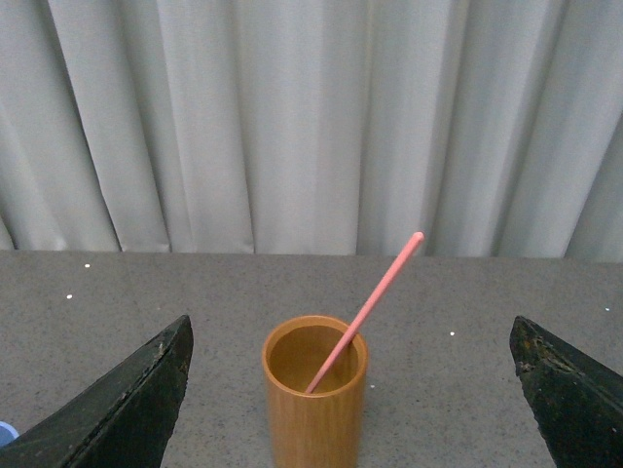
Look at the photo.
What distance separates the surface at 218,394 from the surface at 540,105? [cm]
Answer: They're about 59.1cm apart.
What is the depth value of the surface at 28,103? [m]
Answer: 0.519m or so.
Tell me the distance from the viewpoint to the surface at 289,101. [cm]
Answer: The surface at 289,101 sits about 52.8cm away.
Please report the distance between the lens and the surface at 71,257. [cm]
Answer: Estimated at 62.9cm.
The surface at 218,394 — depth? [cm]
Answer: I'd estimate 41.1cm.
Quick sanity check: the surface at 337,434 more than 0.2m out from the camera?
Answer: yep
